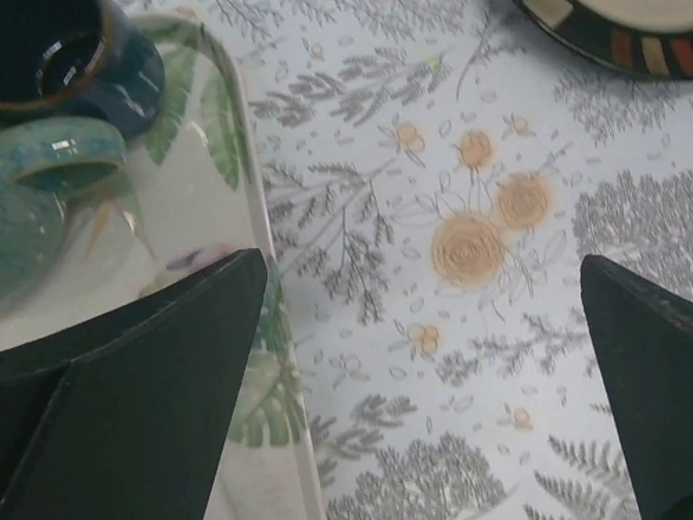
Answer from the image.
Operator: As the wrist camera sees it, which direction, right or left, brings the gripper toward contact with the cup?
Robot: left
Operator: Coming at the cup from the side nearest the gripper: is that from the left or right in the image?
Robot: right
